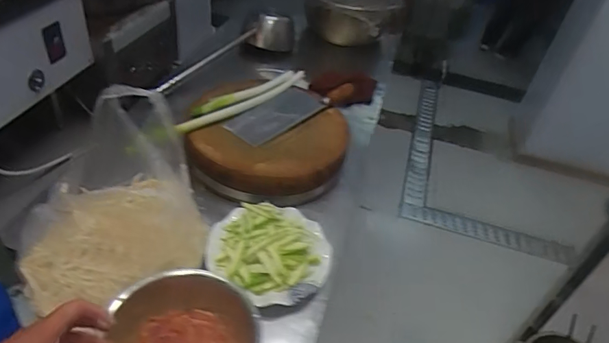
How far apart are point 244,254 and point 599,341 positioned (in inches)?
52.06

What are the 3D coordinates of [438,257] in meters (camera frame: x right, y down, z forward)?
(0.576, 0.369, 1.949)

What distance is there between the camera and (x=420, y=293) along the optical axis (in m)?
1.730

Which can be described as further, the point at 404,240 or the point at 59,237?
the point at 404,240

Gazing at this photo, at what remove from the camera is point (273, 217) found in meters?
0.879

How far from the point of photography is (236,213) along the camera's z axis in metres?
0.885

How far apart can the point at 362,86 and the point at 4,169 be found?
1392 millimetres

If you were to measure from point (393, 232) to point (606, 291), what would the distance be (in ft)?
2.717

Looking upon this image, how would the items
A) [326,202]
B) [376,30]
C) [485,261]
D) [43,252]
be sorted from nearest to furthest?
[43,252], [326,202], [376,30], [485,261]

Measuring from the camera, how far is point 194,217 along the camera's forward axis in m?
0.797

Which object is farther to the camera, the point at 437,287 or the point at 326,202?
the point at 437,287

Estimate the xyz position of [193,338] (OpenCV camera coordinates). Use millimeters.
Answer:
(-165, 249, 676)

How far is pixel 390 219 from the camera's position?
6.893 feet

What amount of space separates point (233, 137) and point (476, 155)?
1.993 m

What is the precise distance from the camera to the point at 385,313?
159.3cm

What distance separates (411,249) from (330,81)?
1029 mm

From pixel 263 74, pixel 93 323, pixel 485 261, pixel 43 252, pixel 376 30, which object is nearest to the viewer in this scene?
pixel 93 323

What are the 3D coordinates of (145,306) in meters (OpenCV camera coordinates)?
(-0.251, 0.214, 0.717)

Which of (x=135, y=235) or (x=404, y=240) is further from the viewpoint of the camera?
(x=404, y=240)

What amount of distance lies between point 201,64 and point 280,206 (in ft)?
1.904

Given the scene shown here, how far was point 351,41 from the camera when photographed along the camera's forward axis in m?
1.615

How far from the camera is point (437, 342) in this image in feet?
5.392

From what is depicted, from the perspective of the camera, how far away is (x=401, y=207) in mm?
2155
